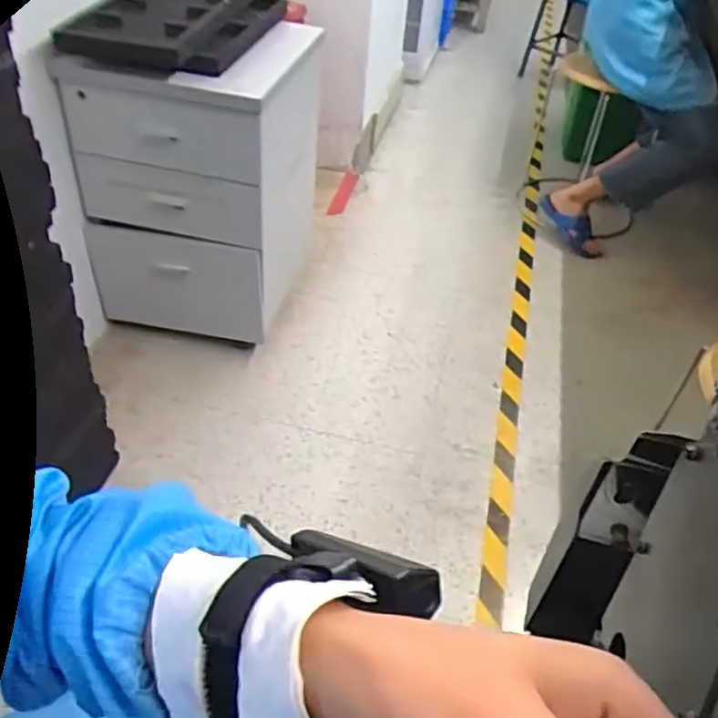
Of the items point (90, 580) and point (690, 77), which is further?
point (690, 77)

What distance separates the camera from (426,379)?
5.255ft

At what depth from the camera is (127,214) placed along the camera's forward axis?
144.6 centimetres

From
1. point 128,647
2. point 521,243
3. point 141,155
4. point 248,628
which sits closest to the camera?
point 248,628

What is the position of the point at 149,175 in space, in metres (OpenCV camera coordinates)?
(-0.426, -0.374, 1.386)

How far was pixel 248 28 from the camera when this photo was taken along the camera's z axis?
151.7 cm

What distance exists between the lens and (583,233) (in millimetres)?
2098

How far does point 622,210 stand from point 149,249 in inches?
57.02

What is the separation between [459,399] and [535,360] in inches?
9.09

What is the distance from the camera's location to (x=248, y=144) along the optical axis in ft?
4.209

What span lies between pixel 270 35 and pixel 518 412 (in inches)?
39.09

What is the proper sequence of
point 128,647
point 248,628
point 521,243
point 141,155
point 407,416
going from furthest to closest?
point 521,243
point 407,416
point 141,155
point 128,647
point 248,628

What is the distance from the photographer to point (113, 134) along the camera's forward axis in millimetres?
1341

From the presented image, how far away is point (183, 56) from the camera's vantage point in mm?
1254

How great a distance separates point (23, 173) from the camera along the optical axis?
90.1 centimetres

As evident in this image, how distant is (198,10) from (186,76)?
24.6 centimetres

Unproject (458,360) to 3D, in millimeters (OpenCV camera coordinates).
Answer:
(243, 3, 1658)

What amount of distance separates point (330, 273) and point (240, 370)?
0.484m

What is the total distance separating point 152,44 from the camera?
127.3 cm

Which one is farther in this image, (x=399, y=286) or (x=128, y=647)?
(x=399, y=286)

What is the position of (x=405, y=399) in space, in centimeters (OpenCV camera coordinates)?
(10.6, 9.2, 154.4)

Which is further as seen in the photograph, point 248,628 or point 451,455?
point 451,455

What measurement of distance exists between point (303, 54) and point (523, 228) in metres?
1.040
